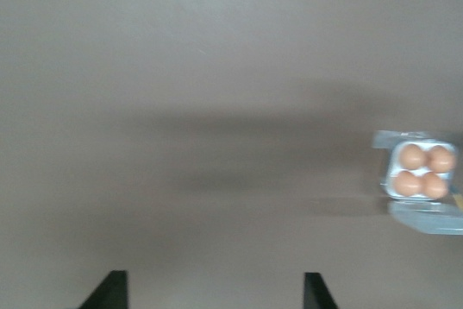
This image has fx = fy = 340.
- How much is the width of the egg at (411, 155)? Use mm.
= 38
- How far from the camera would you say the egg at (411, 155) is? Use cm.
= 51.3
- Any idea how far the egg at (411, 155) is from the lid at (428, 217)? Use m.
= 0.099
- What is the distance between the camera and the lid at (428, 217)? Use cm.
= 51.4
